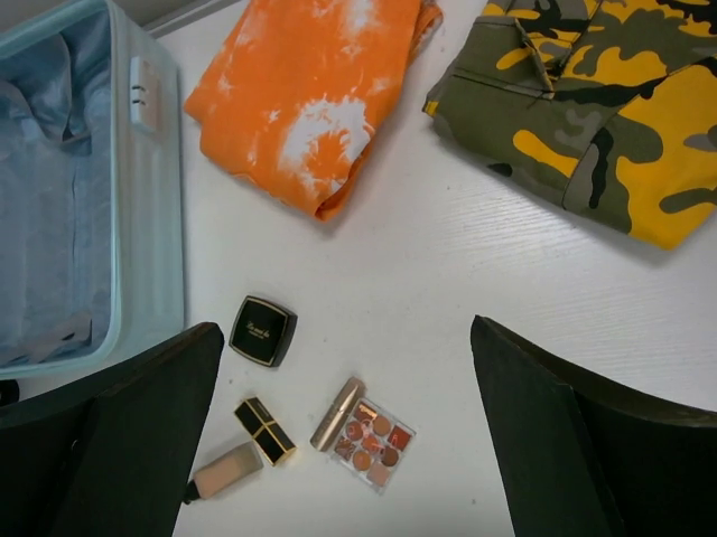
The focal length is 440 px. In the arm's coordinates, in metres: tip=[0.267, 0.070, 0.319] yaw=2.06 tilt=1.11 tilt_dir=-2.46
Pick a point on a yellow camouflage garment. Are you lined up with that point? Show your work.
Yellow camouflage garment: pixel (595, 107)
Spot straight below the gripper: (469, 348)
Offset right in the picture ≈ 0.124 m
Offset up in the picture ≈ 0.196 m
Picture right, in the arm's axes = (cos(yaw), sin(yaw)) = (cos(2.06), sin(2.06)) = (-0.470, 0.883)
Picture up, in the arm's axes = (-sin(yaw), cos(yaw)) = (-0.883, -0.470)
Move = offset right × picture right + offset up × picture up = 0.124 × (-0.470, 0.883) + 0.196 × (-0.883, -0.470) = (-0.231, 0.017) m
Target = tip + move = (0.267, 0.070) + (-0.231, 0.017) = (0.036, 0.087) m
Length of the move = √((-0.231)² + 0.017²) = 0.232 m
Lined up (within 0.02 m)? 0.232 ≥ 0.02, so no
